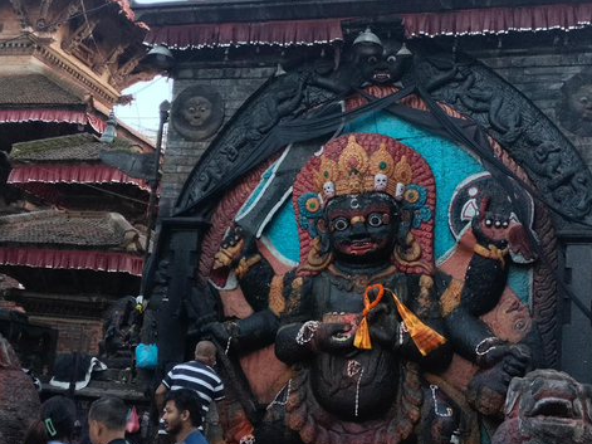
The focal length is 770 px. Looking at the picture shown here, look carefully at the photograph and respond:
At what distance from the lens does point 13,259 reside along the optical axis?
13.2m

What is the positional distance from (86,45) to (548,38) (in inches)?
576

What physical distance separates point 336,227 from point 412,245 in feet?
3.01

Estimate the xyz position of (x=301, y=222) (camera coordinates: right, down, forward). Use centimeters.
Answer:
(6, 0, 951)

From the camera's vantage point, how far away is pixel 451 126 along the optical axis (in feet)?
29.8

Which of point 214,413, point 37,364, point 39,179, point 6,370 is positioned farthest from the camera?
point 39,179

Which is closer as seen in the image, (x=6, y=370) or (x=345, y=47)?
(x=6, y=370)

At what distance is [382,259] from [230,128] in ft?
9.11

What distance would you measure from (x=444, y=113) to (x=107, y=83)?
14.8m

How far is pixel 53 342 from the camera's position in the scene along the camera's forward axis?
12.1 m

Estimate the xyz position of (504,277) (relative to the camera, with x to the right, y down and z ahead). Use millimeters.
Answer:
(2332, 622, 8732)

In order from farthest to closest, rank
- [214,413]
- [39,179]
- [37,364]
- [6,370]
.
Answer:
1. [39,179]
2. [37,364]
3. [214,413]
4. [6,370]

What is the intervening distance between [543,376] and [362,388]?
2438mm

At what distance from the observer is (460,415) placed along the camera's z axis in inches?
326

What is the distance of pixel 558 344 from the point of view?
8395 mm

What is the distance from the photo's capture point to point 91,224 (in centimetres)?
1382

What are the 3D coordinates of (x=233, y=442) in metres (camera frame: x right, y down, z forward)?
(-0.75, 2.61, 9.07)

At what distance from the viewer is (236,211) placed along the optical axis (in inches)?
394

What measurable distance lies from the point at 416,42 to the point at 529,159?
6.79 ft

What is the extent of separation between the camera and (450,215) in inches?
357

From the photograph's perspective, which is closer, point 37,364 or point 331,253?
point 331,253

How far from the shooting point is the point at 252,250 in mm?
9729
